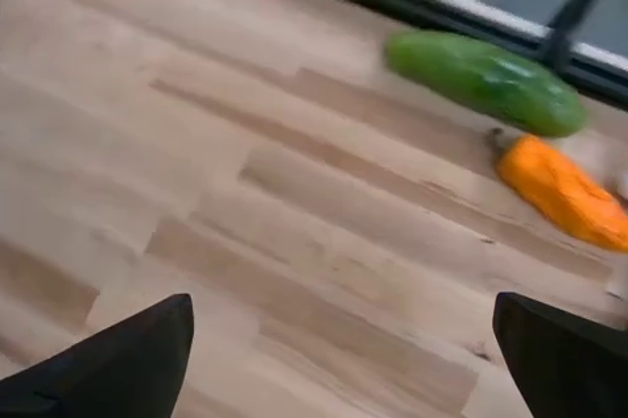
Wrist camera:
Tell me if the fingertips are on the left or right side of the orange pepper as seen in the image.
left
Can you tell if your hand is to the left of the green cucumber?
yes
